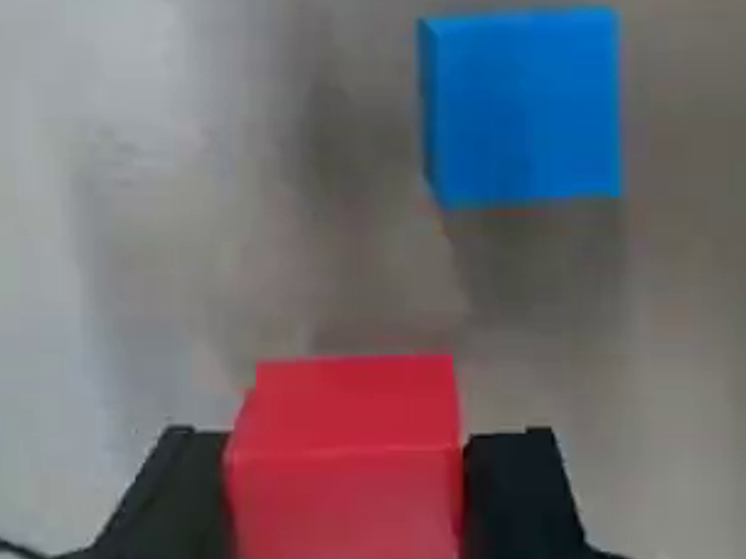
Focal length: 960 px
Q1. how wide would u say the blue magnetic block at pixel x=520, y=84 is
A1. 3.7 centimetres

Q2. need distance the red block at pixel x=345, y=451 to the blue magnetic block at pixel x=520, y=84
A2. 8.0 centimetres

